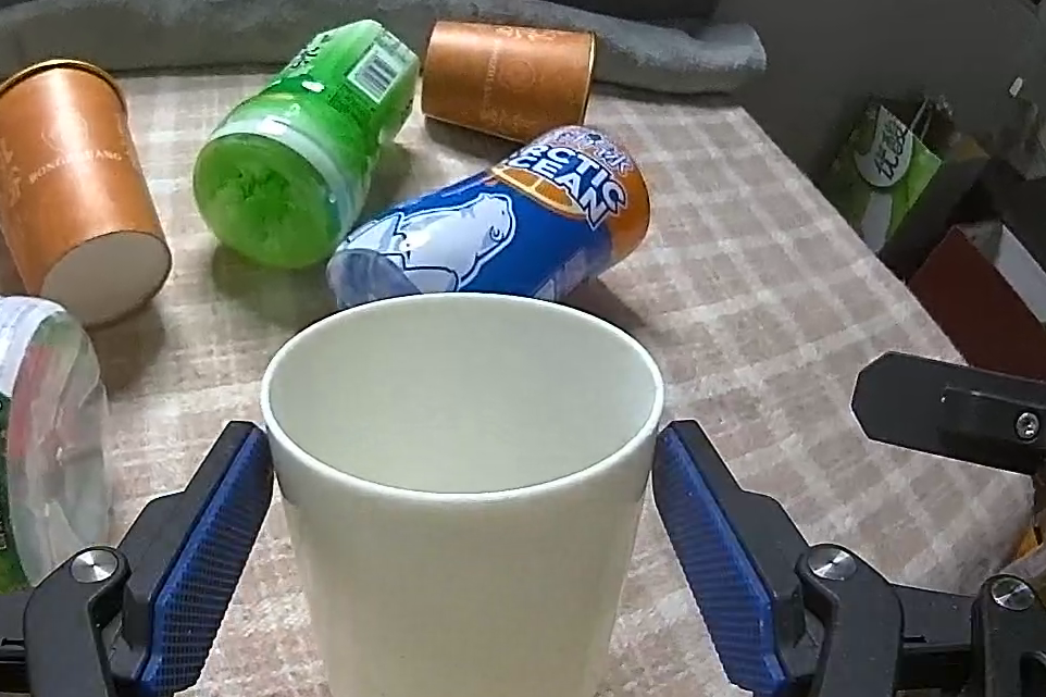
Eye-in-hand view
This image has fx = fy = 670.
Quick one: tapping the plain white cup @ (461, 447) to move it farther from the orange paper cup @ (50, 142). right or left side, as seen in the image?
left
In a photo editor, should I drag the green bottle @ (279, 177) right or left to bring it horizontally closer to the orange paper cup @ (50, 142)?
left
Someone ordered these by distance from the lens, farthest first: the green bottle @ (279, 177), then the plain white cup @ (461, 447). Is that wrong or correct?
correct
Which side of the frame, right or left, is free of the green bottle @ (279, 177)?
right
If a gradient fades the image to black at its bottom edge, which of the orange paper cup @ (50, 142) or the plain white cup @ (461, 447) would be dimmed more?
the plain white cup
